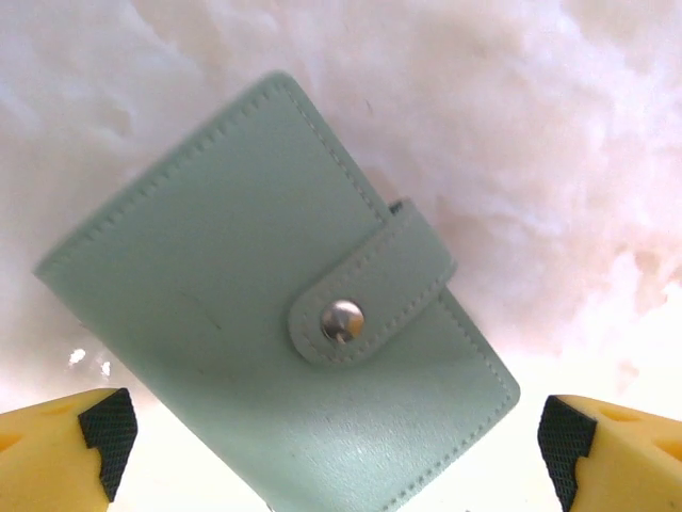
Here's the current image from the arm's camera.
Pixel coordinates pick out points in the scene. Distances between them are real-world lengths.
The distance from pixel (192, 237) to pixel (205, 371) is 2.8 cm.
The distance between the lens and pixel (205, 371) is 8.7 cm.
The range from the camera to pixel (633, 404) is 14.1 cm.
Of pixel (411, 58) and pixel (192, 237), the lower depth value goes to pixel (192, 237).
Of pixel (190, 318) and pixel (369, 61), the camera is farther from pixel (369, 61).
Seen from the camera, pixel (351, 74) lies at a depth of 11.1 cm.
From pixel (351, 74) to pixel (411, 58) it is 1.7 cm.
